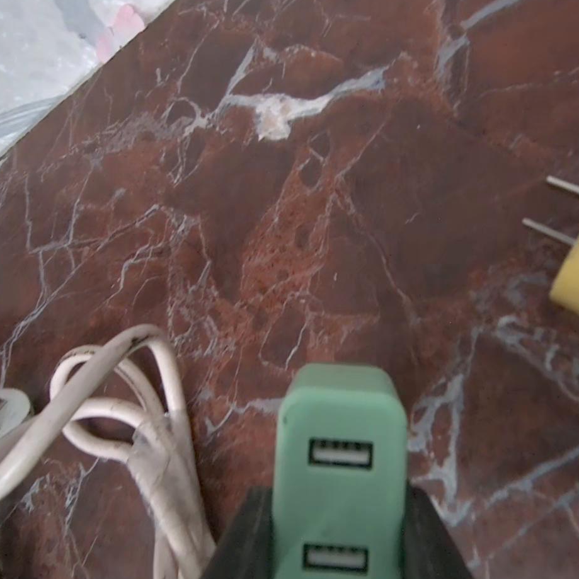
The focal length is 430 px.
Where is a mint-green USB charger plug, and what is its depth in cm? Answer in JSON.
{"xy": [343, 423], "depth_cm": 8.1}
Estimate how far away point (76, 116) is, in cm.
27.3
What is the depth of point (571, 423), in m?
0.122
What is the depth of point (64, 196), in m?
0.265
